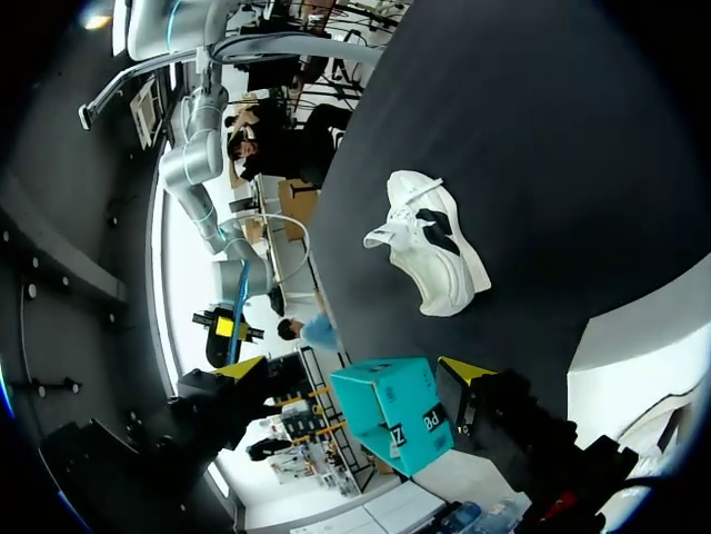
Measure the straight-line distance from point x=269, y=460 to point x=347, y=207.
A) 83.1in
B) 28.8in
C) 49.0in
D) 141.0in
=> D)
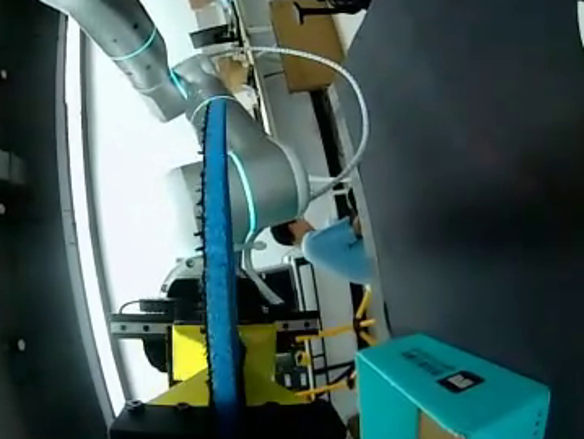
Measure the straight-line distance from point x=96, y=142 to point x=25, y=205.
A) 10.0in
B) 38.8in
C) 19.7in
=> B)
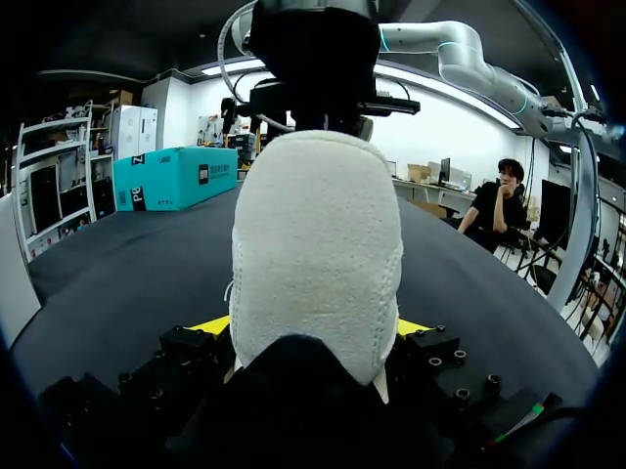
Measure the straight-line distance from point x=365, y=263 to point x=453, y=242.
A) 25.2in
B) 9.0in
C) 15.1in
=> C)
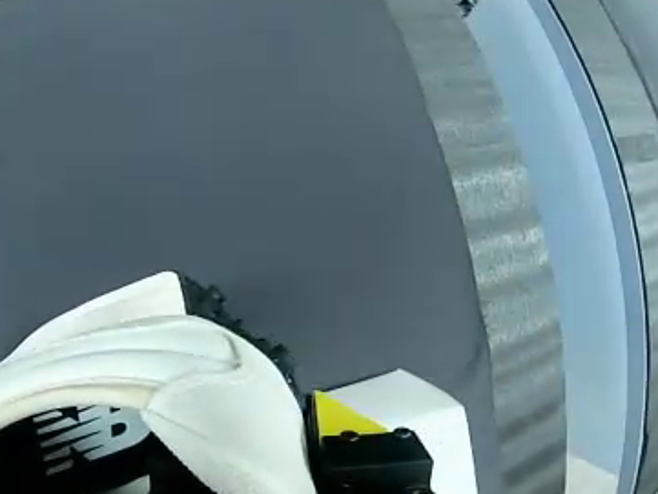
Measure the straight-line distance from point x=79, y=117 to point x=241, y=445.
A) 75.8in
B) 17.6in
C) 28.6in
D) 46.6in
=> B)
